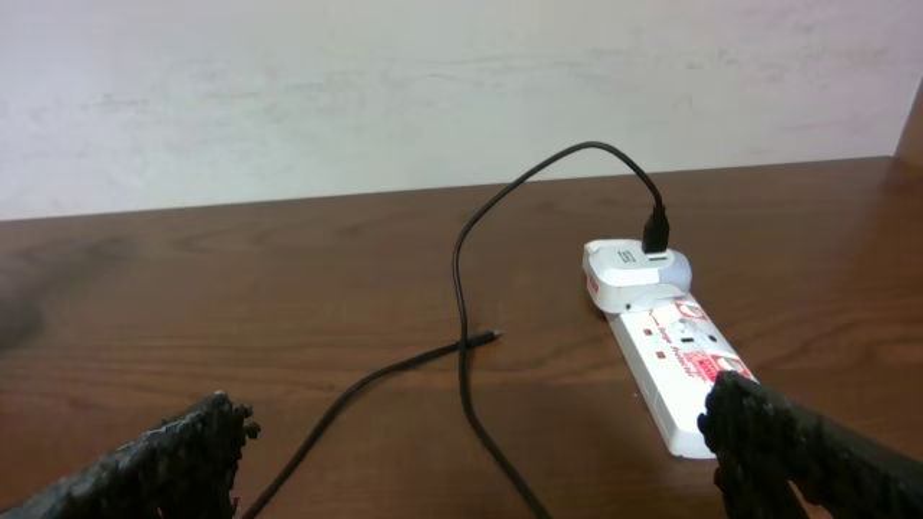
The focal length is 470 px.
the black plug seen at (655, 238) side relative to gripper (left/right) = right
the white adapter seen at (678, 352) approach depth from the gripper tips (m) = 0.172
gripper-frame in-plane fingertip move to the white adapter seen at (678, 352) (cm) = 13.9 to the right; 10.5 down
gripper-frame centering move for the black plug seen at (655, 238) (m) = 0.141 to the right; 0.056 down
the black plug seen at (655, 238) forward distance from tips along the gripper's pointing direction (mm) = 241
